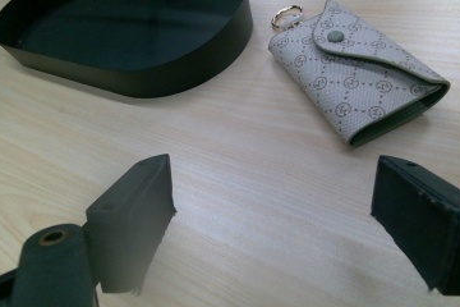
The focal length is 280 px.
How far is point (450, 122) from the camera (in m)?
0.16
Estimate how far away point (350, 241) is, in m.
0.14
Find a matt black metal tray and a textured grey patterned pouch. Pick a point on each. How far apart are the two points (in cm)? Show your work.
Matt black metal tray: pixel (168, 70), depth: about 19.9 cm
Textured grey patterned pouch: pixel (359, 82), depth: about 16.1 cm
Gap in the image plane: about 12.3 cm
Depth gap = 19.9 - 16.1 = 3.8 cm
Distance = sqrt(gap in the image plane^2 + depth gap^2) = sqrt(12.3^2 + 3.8^2) = 12.9 cm
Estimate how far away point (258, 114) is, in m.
0.19
